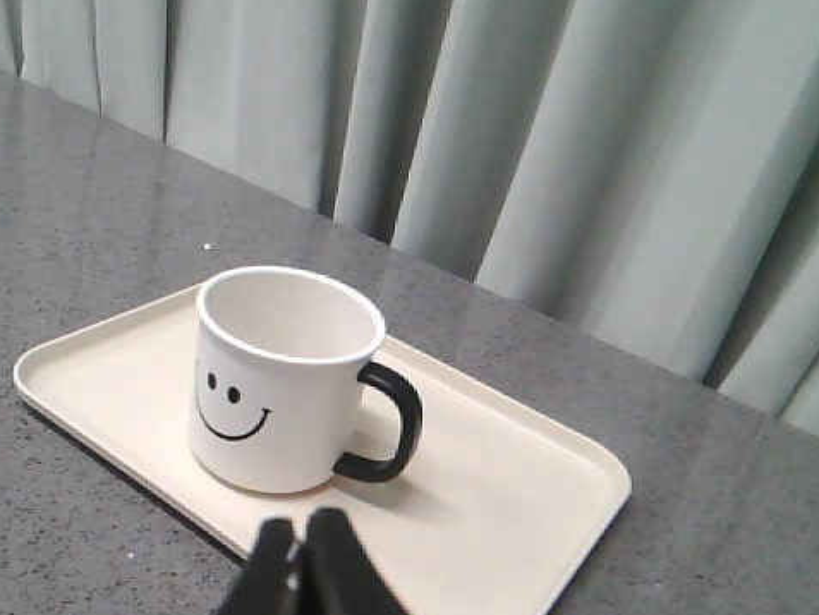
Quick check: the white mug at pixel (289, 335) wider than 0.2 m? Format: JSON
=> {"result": false}
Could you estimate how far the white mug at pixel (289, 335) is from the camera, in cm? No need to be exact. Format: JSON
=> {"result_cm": 47}
